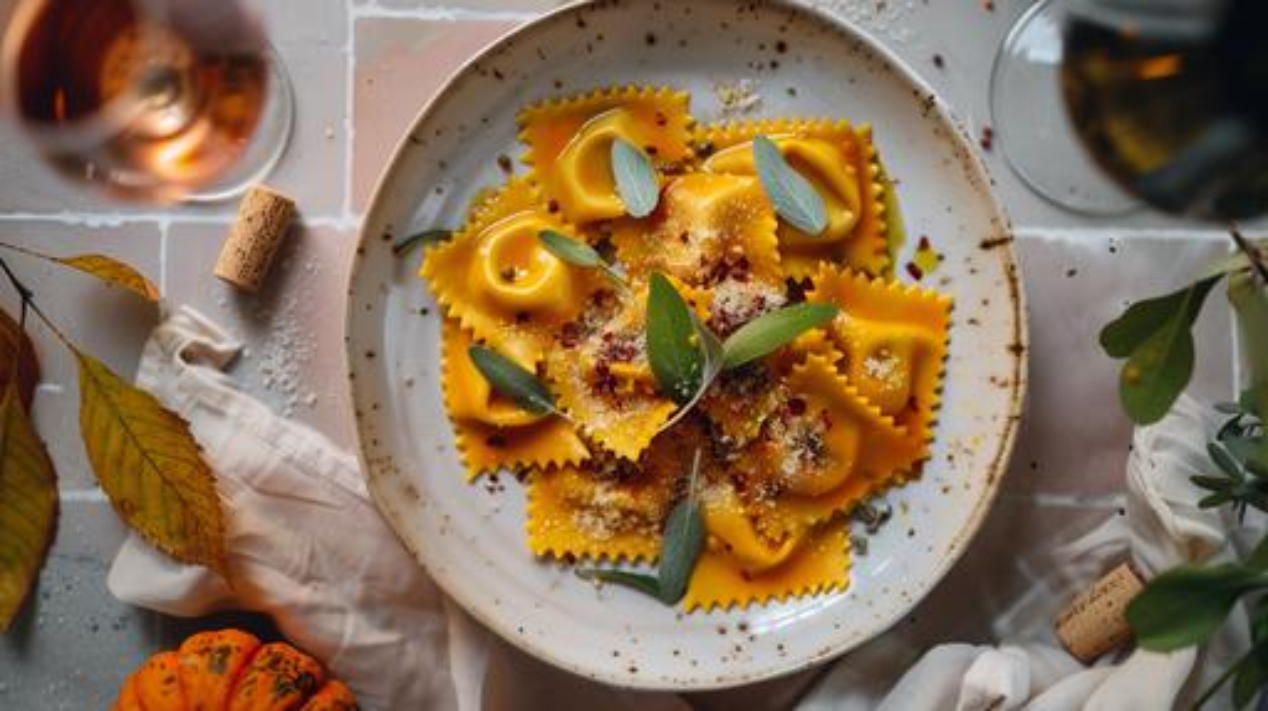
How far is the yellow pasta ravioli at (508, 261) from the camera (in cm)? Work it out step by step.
Endpoints: (430, 246), (541, 360)
Real span ≈ 6.5 cm
Span in the image = sqrt((541 - 430)^2 + (360 - 246)^2) = 159 px
Focal length ≈ 1360 px
Distance = focal length * real span / span in the image = 1360 * 6.5 / 159 = 55.6 cm
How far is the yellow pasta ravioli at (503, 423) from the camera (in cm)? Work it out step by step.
Endpoints: (442, 326), (590, 456)
Real span ≈ 8.0 cm
Span in the image = sqrt((590 - 442)^2 + (456 - 326)^2) = 197 px
Distance = focal length * real span / span in the image = 1360 * 8.0 / 197 = 55.2 cm
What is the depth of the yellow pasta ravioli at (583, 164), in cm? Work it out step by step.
Endpoints: (519, 138), (691, 138)
Real span ≈ 7.0 cm
Span in the image = 691 - 519 = 172 px
Distance = focal length * real span / span in the image = 1360 * 7.0 / 172 = 55.3 cm
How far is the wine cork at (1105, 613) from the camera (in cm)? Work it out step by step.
Endpoints: (1061, 645), (1144, 581)
Real span ≈ 4.2 cm
Span in the image = sqrt((1144 - 1061)^2 + (645 - 581)^2) = 105 px
Distance = focal length * real span / span in the image = 1360 * 4.2 / 105 = 54.4 cm
